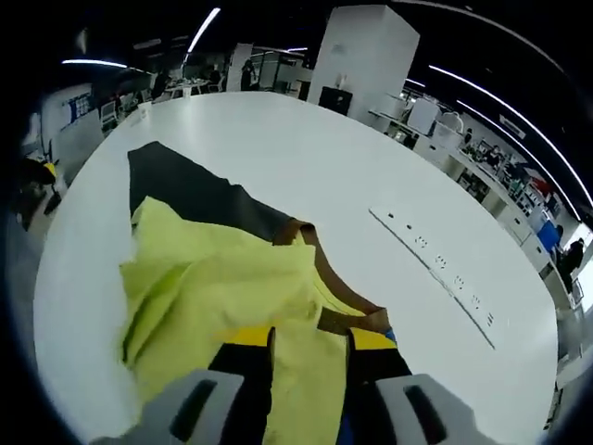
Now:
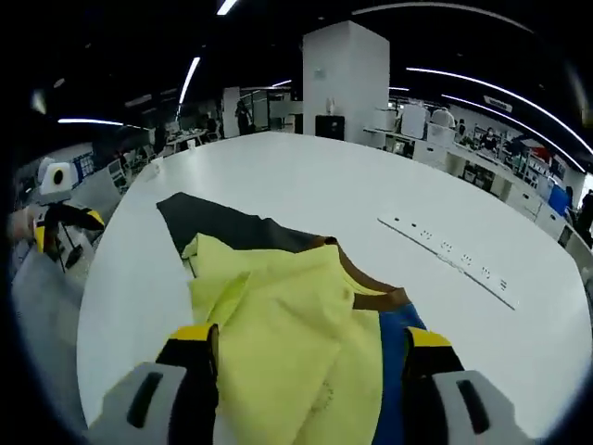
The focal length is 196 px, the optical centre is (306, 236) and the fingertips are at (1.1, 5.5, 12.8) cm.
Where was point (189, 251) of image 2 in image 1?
[138, 217]
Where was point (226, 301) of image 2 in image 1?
[157, 298]
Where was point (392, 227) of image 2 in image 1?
[384, 224]
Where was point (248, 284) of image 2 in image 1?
[186, 278]
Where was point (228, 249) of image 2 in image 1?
[176, 222]
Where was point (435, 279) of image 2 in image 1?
[423, 300]
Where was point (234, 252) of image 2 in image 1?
[183, 227]
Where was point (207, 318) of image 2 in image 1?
[135, 315]
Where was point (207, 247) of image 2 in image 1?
[151, 218]
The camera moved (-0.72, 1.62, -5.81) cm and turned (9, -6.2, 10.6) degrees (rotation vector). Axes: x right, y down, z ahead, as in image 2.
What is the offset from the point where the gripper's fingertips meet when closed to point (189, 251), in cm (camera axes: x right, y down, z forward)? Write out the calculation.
Match in image 1: (138, 217)
Lens distortion: large, but it mostly cancels out here
With the camera's turn undone = (138, 217) rotated by (-9, 6.2, -10.6) degrees = (173, 275)
Shift in y = 275 − 251 = 24 px
Pixels from centre = 275 − 236 = 39 px
Depth = (focal length × move down − pixels from centre × move ahead) ÷ shift = (196 × 1.62 − 39 × (-5.81)) ÷ 24 = (317.52 − (-226.59)) ÷ 24 = 544.11 ÷ 24 = 22.7 cm
Right of the camera ≈ -15.6 cm
Down from the camera ≈ 2.0 cm
From the fingertips = (right, down, depth) − fingertips = (-15.6, 2.0, 22.7) − (1.1, 5.5, 12.8) = (-16.7, -3.5, 9.9) cm
Between the fingers? no
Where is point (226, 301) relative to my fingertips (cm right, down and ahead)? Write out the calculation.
Match in image 1: (157, 298)
Lens distortion: too large to triangulate
Depth ≈ 15.8 cm
Right of the camera ≈ -7.2 cm
Down from the camera ≈ 5.8 cm
From the fingertips = (right, down, depth) − fingertips = (-7.2, 5.8, 15.8) − (1.1, 5.5, 12.8) = (-8.3, 0.3, 3.0) cm
Between the fingers? no
